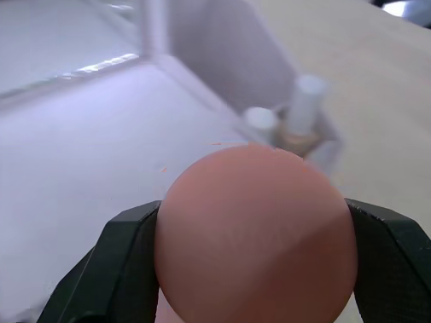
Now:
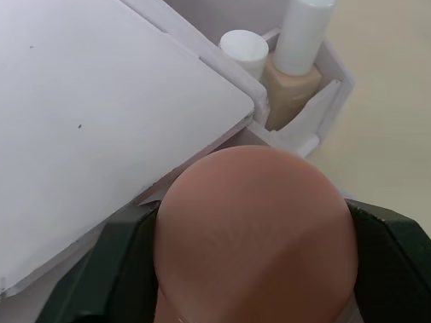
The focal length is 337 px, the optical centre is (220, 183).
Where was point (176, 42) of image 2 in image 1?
[215, 115]
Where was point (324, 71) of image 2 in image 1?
[321, 133]
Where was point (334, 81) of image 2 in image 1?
[328, 140]
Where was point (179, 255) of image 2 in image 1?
moved
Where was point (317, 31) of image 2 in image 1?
[312, 107]
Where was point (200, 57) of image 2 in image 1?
[229, 126]
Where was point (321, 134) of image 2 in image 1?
hidden
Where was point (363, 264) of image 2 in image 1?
on the gripper
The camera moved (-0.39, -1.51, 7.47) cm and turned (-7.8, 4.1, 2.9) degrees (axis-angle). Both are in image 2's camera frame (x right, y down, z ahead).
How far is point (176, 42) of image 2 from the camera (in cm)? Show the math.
Match in image 1: (215, 115)
Lens distortion: small
With the camera's turn undone = (215, 115) rotated by (7.8, -4.1, -2.9) degrees = (185, 66)
Disparity in y = 66 − 42 = 24 px
Pixels from centre = 66 − 183 = -117 px
Depth = (focal length × move down − pixels from centre × move ahead) ÷ disparity = (337 × (-1.51) − (-117) × 7.47) ÷ 24 = (-508.87 − (-873.99)) ÷ 24 = 365.12 ÷ 24 = 15.2 cm
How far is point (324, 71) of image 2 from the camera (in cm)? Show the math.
Match in image 1: (321, 133)
Lens distortion: small
With the camera's turn undone = (321, 133) rotated by (7.8, -4.1, -2.9) degrees = (294, 82)
Disparity in x = 294 − 324 = -30 px
Pixels from centre = 294 − 220 = 74 px
Depth = (focal length × move right − pixels from centre × move ahead) ÷ disparity = (337 × (-0.39) − 74 × 7.47) ÷ (-30) = (-131.43 − 552.78) ÷ (-30) = -684.21 ÷ (-30) = 22.8 cm
